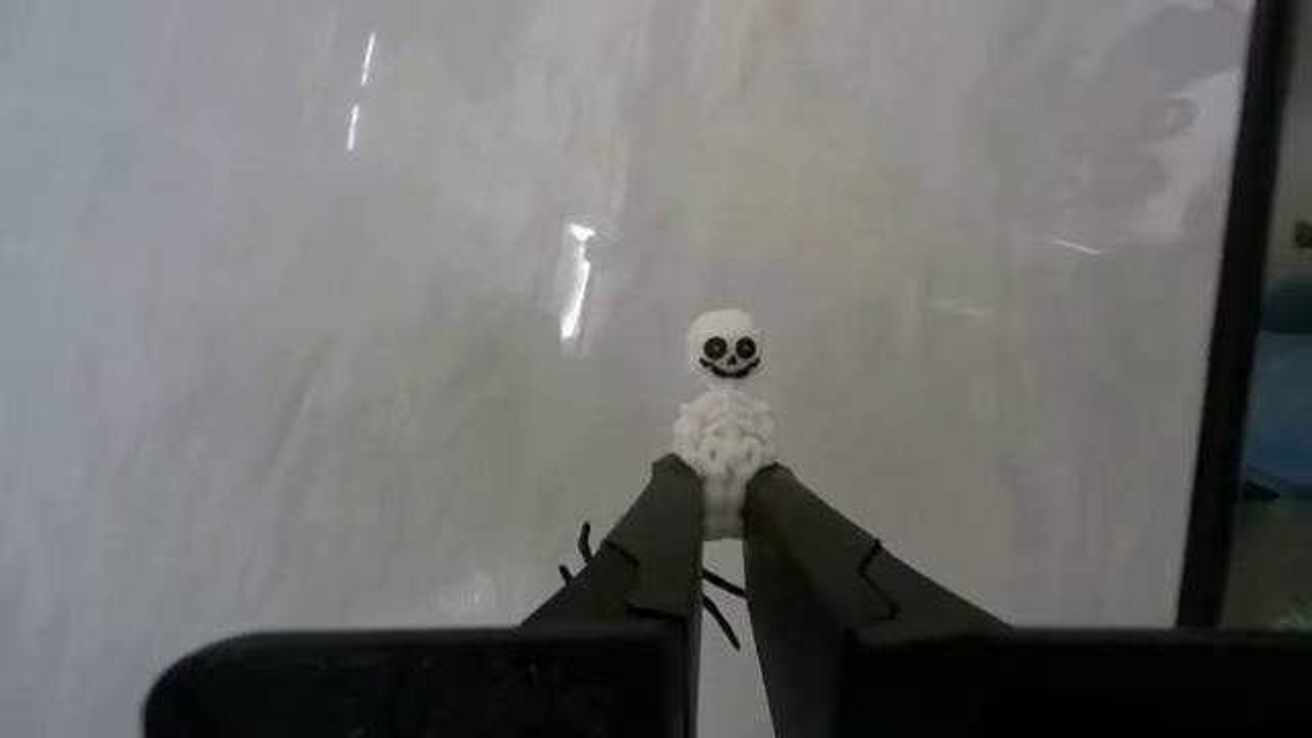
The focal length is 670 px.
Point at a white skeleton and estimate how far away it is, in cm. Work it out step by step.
Position in the image: (722, 427)
Endpoints: (713, 313), (730, 536)
Apparent size = √((730 - 713)² + (536 - 313)²) = 224 px
Real size ≈ 3.3 cm
Distance = focal length × real size / apparent size = 670 × 3.3 / 224 = 9.9 cm
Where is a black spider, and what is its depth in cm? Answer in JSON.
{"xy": [712, 577], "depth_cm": 6.9}
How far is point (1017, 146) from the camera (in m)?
0.18
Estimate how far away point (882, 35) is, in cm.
17.2
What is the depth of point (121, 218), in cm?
13.0
